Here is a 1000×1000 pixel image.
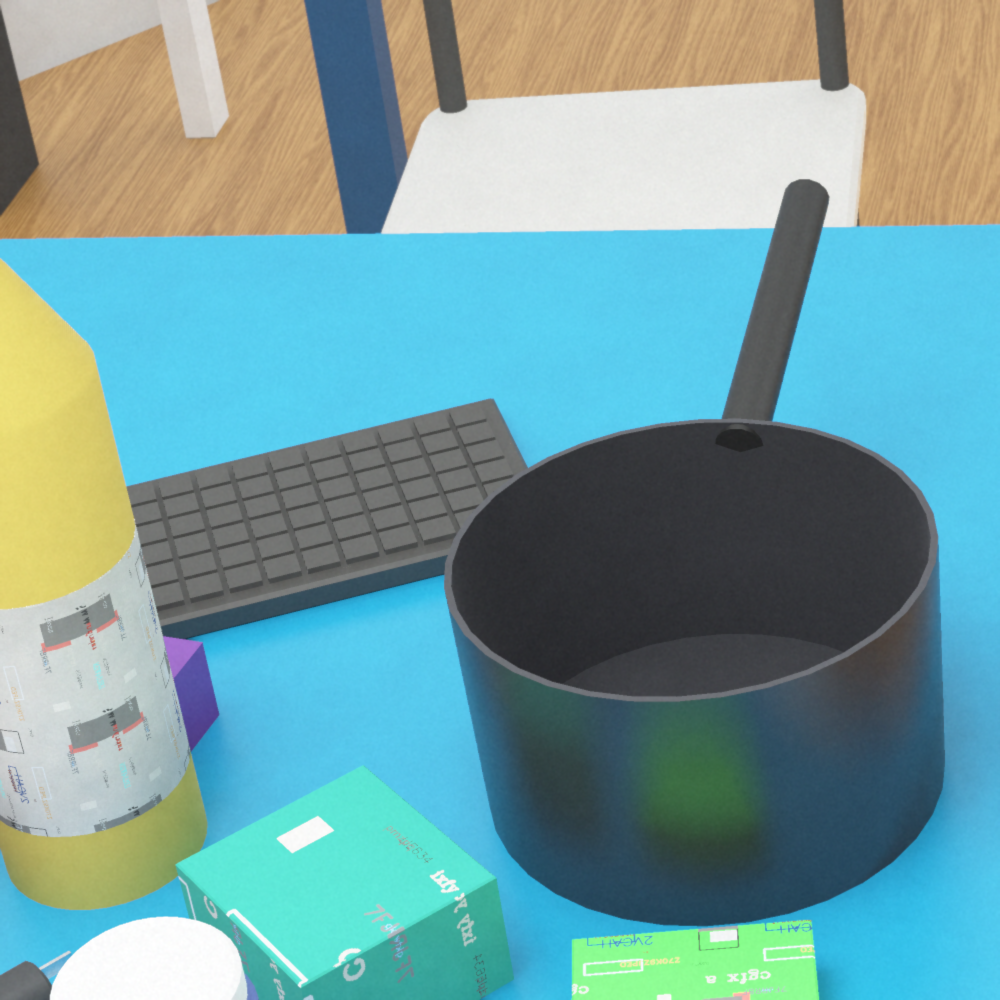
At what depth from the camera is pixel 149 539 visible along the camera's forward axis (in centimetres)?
140.8

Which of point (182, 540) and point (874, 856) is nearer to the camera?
point (874, 856)

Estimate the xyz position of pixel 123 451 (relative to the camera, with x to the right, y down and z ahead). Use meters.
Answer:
(-0.198, -0.025, 1.515)

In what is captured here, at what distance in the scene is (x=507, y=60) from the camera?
13.358ft

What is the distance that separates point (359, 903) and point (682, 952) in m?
0.125

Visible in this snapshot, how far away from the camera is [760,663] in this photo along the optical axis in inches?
50.38

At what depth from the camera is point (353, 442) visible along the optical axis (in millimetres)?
1459

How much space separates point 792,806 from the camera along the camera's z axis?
1117 mm

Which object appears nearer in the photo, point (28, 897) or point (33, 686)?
point (33, 686)

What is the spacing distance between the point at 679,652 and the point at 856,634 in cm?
8.1

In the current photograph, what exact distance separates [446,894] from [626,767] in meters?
0.084

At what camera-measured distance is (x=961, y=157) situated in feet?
11.947

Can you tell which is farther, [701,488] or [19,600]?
[701,488]

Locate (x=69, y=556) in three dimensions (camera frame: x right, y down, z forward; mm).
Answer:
(-167, 22, 1118)

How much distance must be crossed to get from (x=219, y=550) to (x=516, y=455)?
0.514 feet

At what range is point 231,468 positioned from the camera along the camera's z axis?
145.9 centimetres

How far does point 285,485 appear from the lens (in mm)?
1433

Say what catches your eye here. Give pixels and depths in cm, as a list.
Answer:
- box [352, 901]: 110.4 cm
